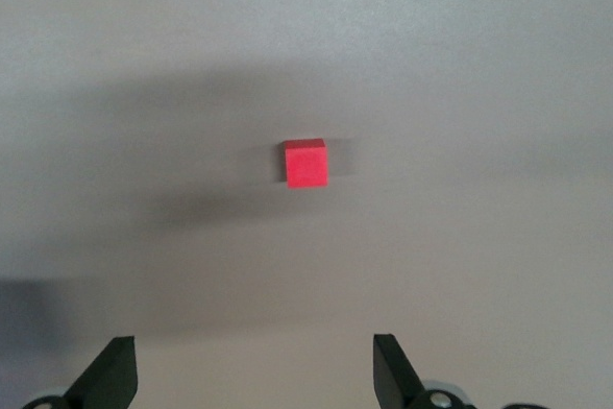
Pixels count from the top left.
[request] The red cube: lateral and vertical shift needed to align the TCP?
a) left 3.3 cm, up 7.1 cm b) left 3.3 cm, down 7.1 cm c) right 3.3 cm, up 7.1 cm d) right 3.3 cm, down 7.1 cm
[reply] c
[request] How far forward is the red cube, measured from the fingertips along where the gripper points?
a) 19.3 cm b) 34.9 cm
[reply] a
